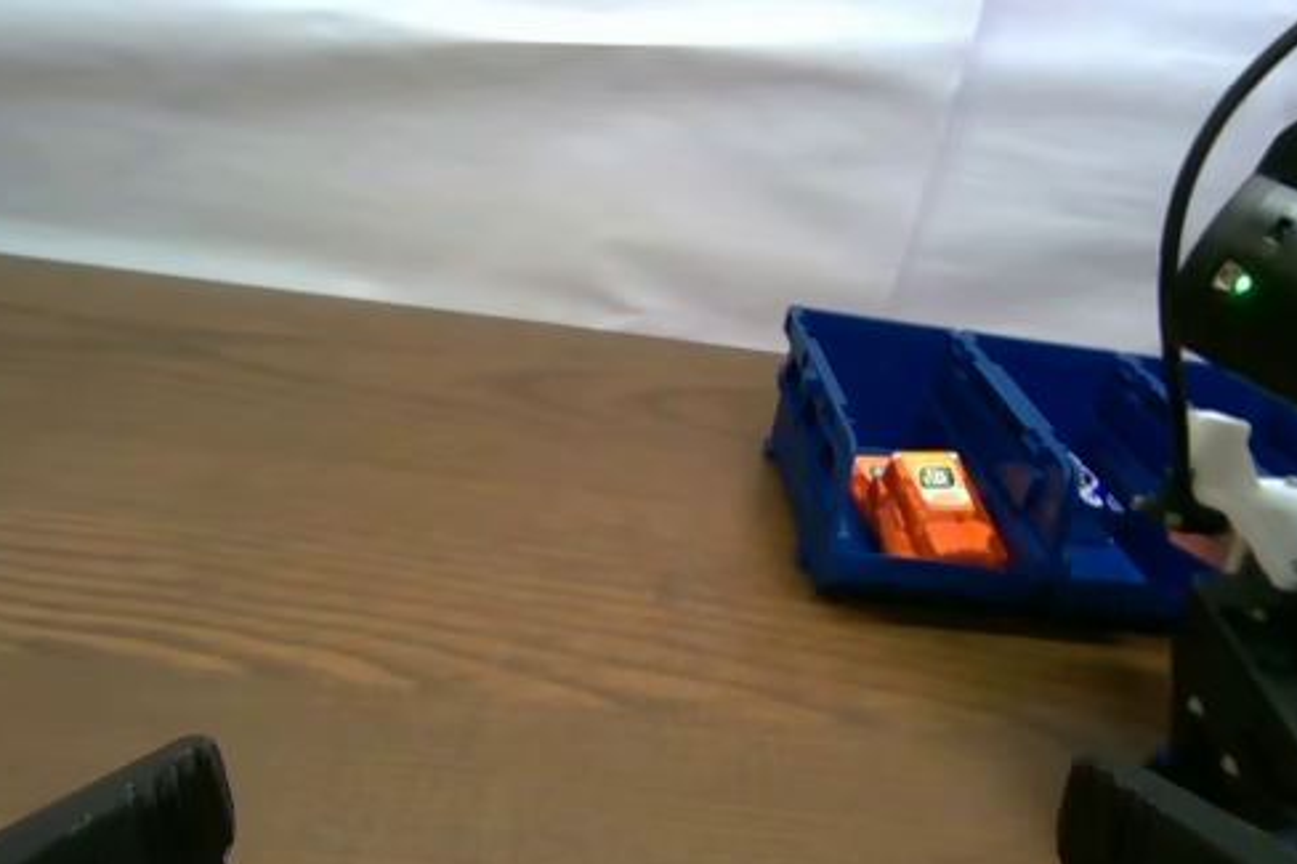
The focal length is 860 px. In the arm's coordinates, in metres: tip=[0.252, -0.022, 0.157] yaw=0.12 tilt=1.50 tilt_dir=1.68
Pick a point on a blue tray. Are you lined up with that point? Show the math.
Blue tray: at (886, 410)
Where the gripper would land, going straight down: below the picture
Gap right in the picture ≈ 0.146 m
Gap up in the picture ≈ 0.394 m
Picture right, in the arm's axes = (cos(yaw), sin(yaw)) = (cos(0.12), sin(0.12)) = (0.993, 0.120)
Picture up, in the arm's axes = (-sin(yaw), cos(yaw)) = (-0.120, 0.993)
Move = gap right × picture right + gap up × picture up = 0.146 × (0.993, 0.120) + 0.394 × (-0.120, 0.993) = (0.098, 0.409) m
New position = tip + move = (0.252, -0.022) + (0.098, 0.409) = (0.350, 0.387) m
Length of the move = √(0.098² + 0.409²) = 0.421 m
Lined up (within 0.02 m)? 0.421 ≥ 0.02, so no
